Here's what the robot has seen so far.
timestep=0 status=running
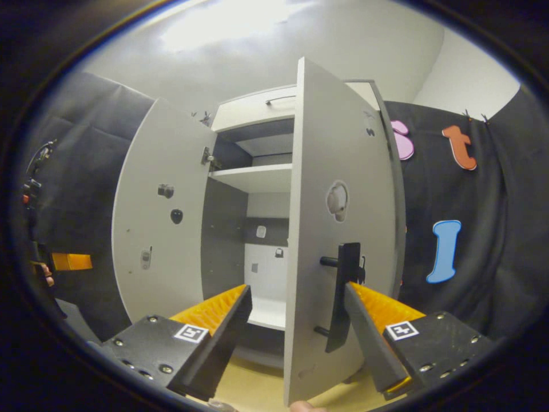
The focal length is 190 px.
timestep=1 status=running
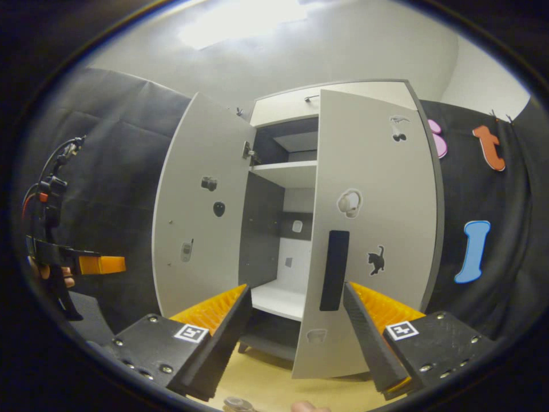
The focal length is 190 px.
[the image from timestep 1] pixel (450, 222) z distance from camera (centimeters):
46.0
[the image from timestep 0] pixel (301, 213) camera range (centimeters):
15.4
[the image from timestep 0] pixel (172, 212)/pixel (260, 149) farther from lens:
pixel (260, 149)
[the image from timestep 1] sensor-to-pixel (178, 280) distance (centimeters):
29.0
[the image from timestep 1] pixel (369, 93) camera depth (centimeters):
36.9
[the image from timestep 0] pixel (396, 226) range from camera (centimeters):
29.9
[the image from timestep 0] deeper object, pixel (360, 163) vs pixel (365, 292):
pixel (360, 163)
